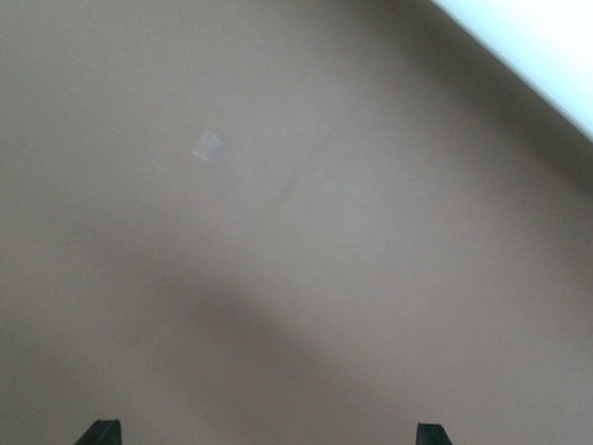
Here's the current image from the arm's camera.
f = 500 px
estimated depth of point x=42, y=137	55.0 centimeters
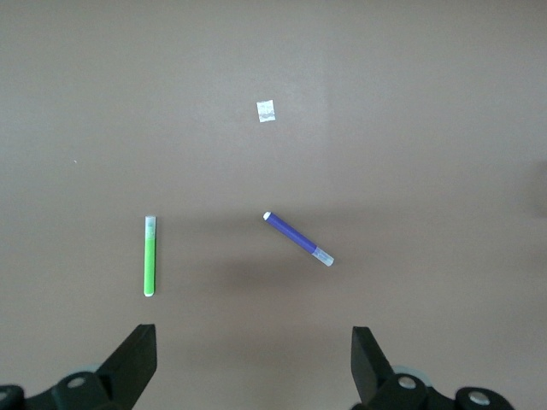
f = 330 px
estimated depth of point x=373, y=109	49.6 centimeters
